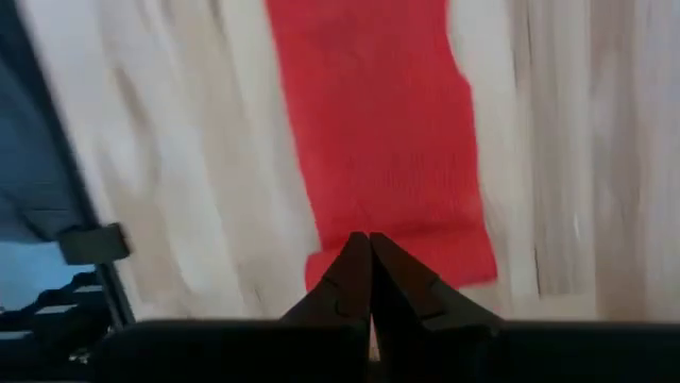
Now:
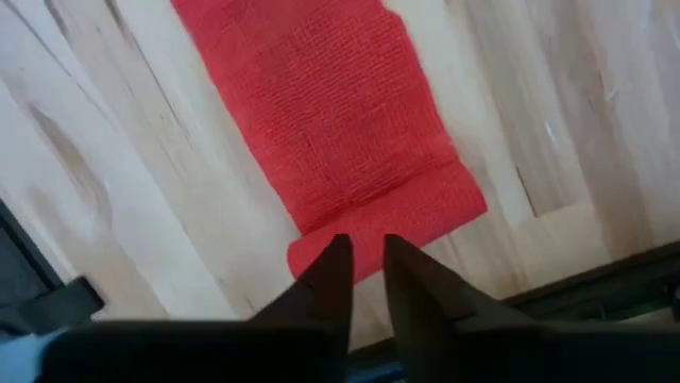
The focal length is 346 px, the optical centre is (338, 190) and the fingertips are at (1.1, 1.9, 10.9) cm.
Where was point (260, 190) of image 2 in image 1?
[297, 199]
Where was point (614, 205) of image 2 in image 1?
[617, 305]
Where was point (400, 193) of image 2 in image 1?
[422, 240]
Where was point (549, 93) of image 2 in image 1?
[586, 190]
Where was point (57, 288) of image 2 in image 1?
[94, 228]
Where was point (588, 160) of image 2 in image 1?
[603, 260]
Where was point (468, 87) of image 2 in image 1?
[512, 161]
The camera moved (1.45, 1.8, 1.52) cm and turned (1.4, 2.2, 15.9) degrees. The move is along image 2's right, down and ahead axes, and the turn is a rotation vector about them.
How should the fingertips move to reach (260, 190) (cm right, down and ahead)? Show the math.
In image 1: (297, 199)
Lens distortion: small
With the camera's turn undone = (297, 199) rotated by (-1.4, -2.2, -15.9) degrees = (289, 220)
Disparity in y = 220 − 190 = 30 px
Pixels from centre = 220 − 190 = 30 px
Depth = (focal length × move down − pixels from centre × move ahead) ÷ disparity = (346 × 1.8 − 30 × 1.52) ÷ 30 = (622.8 − 45.6) ÷ 30 = 577.2 ÷ 30 = 19.2 cm
Right of the camera = (x − centre x) × depth ÷ focal length = (260 − 338) × 19.2 ÷ 346 = -4.3 cm
Down from the camera = (y − centre y) × depth ÷ focal length = (190 − 190) × 19.2 ÷ 346 = 0.0 cm
From the fingertips = (right, down, depth) − fingertips = (-4.3, 0.0, 19.2) − (1.1, 1.9, 10.9) = (-5.4, -1.9, 8.3) cm
Would the fingertips close on that exact spot? no
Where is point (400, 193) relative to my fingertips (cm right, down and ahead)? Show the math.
In image 1: (422, 240)
Lens distortion: small
With the camera's turn undone = (422, 240) rotated by (-1.4, -2.2, -15.9) degrees = (420, 225)
Disparity in y = 225 − 193 = 32 px
Pixels from centre = 225 − 190 = 35 px
Depth = (focal length × move down − pixels from centre × move ahead) ÷ disparity = (346 × 1.8 − 35 × 1.52) ÷ 32 = (622.8 − 53.2) ÷ 32 = 569.6 ÷ 32 = 17.8 cm
Right of the camera = (x − centre x) × depth ÷ focal length = (400 − 338) × 17.8 ÷ 346 = 3.2 cm
Down from the camera = (y − centre y) × depth ÷ focal length = (193 − 190) × 17.8 ÷ 346 = 0.2 cm
From the fingertips = (right, down, depth) − fingertips = (3.2, 0.2, 17.8) − (1.1, 1.9, 10.9) = (2.1, -1.7, 6.9) cm
Would the fingertips close on that exact spot? no
